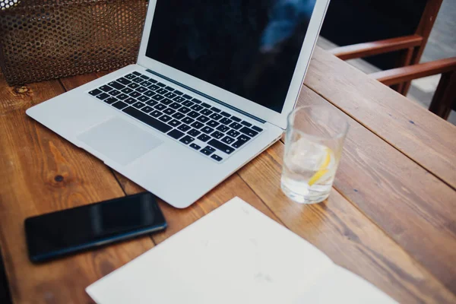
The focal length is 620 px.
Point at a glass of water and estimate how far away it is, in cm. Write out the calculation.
Position in the image: (312, 152)
Edges: (302, 203), (322, 106)
Span in pixels = sqrt((322 - 302)^2 + (203 - 106)^2) = 99 px
Actual span ≈ 12.3 cm
Distance from the camera = focal length * actual span / span in pixels = 620 * 12.3 / 99 = 77.0 cm
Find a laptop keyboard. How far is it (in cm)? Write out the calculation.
Position in the image: (178, 115)
Edges: (102, 85), (248, 141)
Span in pixels = sqrt((248 - 102)^2 + (141 - 85)^2) = 156 px
Actual span ≈ 22.1 cm
Distance from the camera = focal length * actual span / span in pixels = 620 * 22.1 / 156 = 87.8 cm
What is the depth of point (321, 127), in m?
0.822
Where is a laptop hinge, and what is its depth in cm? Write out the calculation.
Position in the image: (207, 96)
Edges: (146, 70), (264, 121)
Span in pixels = sqrt((264 - 146)^2 + (121 - 70)^2) = 129 px
Actual span ≈ 18.6 cm
Distance from the camera = focal length * actual span / span in pixels = 620 * 18.6 / 129 = 89.4 cm
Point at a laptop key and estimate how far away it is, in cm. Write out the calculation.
Position in the image: (147, 119)
Edges: (124, 109), (169, 130)
Span in pixels = sqrt((169 - 124)^2 + (130 - 109)^2) = 50 px
Actual span ≈ 7.0 cm
Distance from the camera = focal length * actual span / span in pixels = 620 * 7.0 / 50 = 86.8 cm
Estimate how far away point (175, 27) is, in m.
0.938
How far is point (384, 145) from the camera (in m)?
0.885
